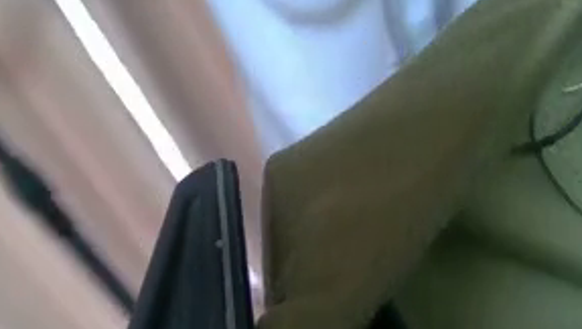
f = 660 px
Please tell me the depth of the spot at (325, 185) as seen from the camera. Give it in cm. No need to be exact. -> 10 cm
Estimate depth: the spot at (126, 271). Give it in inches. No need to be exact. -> 43 in
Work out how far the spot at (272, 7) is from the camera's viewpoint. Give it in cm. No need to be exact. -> 67 cm
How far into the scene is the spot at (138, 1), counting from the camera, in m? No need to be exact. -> 0.83 m
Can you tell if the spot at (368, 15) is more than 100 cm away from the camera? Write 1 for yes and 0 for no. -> 0
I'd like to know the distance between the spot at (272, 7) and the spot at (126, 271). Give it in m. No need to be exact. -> 0.58 m
